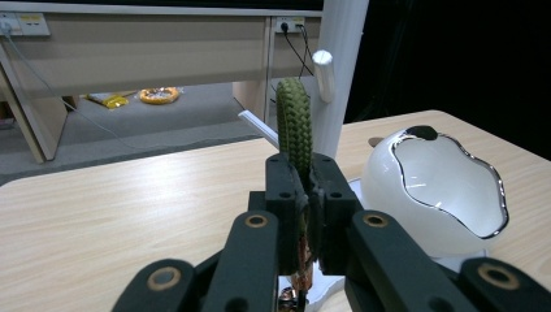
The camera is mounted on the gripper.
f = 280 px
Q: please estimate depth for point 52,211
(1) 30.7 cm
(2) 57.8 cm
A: (1) 30.7 cm
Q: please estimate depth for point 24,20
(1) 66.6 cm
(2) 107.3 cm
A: (2) 107.3 cm
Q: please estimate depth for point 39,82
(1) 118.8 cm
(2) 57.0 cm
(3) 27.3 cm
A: (1) 118.8 cm
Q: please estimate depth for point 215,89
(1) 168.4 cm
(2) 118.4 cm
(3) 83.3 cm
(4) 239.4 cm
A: (4) 239.4 cm
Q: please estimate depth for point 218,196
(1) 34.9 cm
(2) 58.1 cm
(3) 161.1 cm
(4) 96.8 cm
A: (1) 34.9 cm
